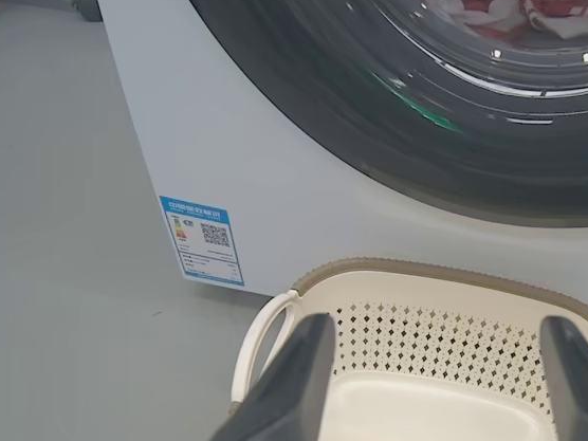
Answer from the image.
Query: what depth is the washing machine @ column 277, row 183 at
Measure in cm.
Result: 48.4 cm
Query: camera-to-spot at column 102, row 218 minus camera-to-spot at column 554, row 104? Measure in cm.
Result: 41.7 cm
Query: Estimate the camera's range to the spot at column 536, row 171. Measure in cm.
Result: 34.2 cm
Query: In this image, which is closer: the spot at column 11, row 350 or the spot at column 379, row 217?
Result: the spot at column 379, row 217
Query: If I'm looking through this camera, how far away is the spot at column 205, row 115? Measure in cm.
Result: 46.8 cm
Query: How distant is the washing machine @ column 277, row 183 from the spot at column 11, row 350? Measure in cm.
Result: 33.2 cm
